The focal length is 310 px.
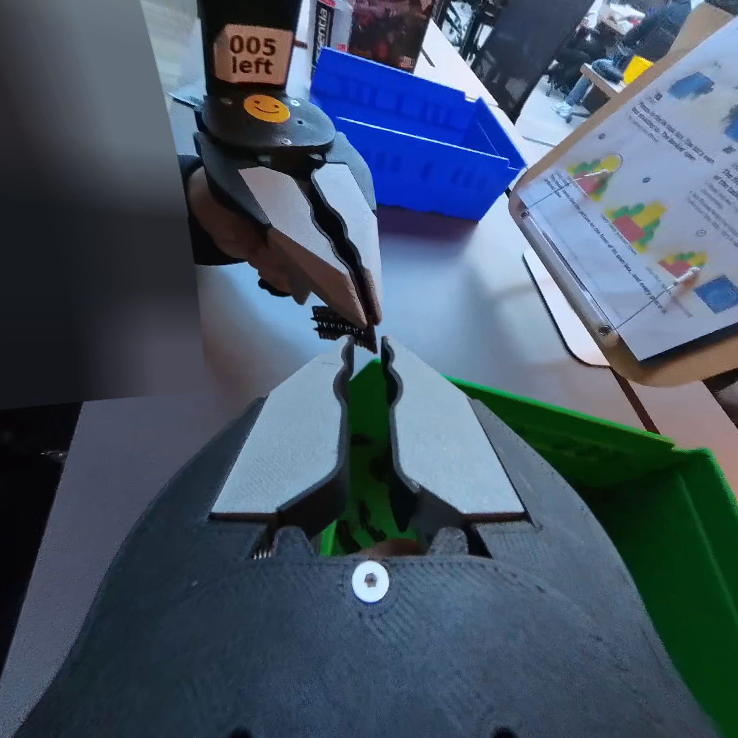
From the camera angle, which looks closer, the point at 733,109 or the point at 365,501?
the point at 365,501

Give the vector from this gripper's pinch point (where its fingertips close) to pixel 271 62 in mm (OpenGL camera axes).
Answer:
(-54, 155, -18)

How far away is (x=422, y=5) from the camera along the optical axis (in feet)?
2.307

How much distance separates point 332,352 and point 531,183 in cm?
46.8

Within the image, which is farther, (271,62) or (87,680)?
(271,62)

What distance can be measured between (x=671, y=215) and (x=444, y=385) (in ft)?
1.331

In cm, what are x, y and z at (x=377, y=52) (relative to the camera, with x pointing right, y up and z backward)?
(2.1, 77.3, -75.7)

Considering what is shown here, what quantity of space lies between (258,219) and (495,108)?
1050mm

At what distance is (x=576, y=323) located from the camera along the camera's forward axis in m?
0.451

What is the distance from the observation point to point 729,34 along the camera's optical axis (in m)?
0.319

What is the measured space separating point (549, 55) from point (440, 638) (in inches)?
71.60

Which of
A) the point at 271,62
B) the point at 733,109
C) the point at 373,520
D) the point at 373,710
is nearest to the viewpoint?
the point at 373,710

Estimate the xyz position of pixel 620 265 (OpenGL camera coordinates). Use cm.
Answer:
(28.2, 11.7, -34.7)

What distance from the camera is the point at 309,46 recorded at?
21.49 inches

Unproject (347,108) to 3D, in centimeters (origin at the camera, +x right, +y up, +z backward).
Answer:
(-3.6, 43.7, -52.0)

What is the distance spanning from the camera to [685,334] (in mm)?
303

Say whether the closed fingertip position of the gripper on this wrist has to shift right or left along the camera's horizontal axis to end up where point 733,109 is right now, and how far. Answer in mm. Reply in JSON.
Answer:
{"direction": "right", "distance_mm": 363}

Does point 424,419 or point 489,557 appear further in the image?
point 424,419

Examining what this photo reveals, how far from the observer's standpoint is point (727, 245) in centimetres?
29.5

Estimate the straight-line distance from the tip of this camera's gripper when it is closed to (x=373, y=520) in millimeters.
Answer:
167

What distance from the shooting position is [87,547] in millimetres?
197

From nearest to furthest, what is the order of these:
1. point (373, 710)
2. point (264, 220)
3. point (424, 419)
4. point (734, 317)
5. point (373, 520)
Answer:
point (373, 710), point (424, 419), point (264, 220), point (373, 520), point (734, 317)

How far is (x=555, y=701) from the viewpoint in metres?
0.039

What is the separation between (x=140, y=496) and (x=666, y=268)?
0.519 m

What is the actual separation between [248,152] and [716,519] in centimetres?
39.7

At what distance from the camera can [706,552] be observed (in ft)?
0.743

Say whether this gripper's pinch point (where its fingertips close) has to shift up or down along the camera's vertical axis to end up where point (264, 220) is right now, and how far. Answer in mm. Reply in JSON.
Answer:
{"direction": "up", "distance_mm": 56}
